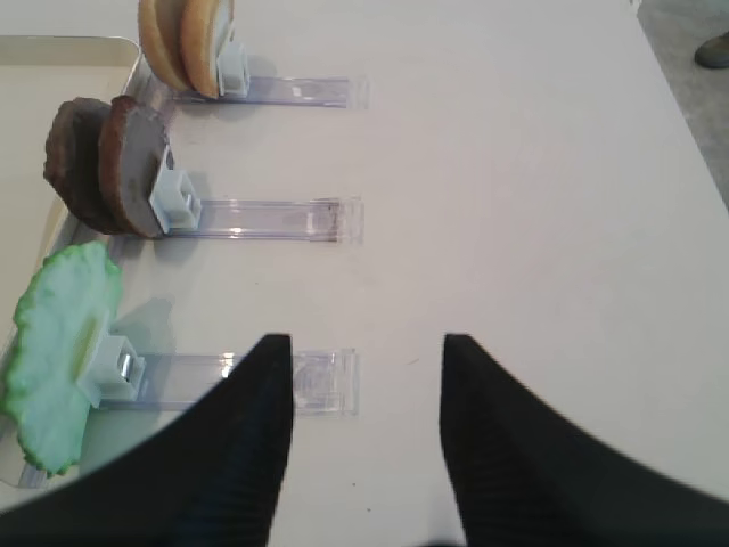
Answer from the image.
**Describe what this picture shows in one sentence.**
Toy burger pieces, including buns, patties and lettuce, stand at the ends of clear plastic strips on a pale table, with two dark gripper fingers in the foreground.

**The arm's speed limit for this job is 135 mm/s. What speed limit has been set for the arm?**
135 mm/s

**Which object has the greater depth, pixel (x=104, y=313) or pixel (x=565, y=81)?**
Pixel (x=565, y=81).

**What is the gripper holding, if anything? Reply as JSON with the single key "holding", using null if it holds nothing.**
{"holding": null}

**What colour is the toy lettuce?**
The toy lettuce is light green.

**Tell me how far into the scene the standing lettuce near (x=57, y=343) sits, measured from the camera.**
~251 millimetres.

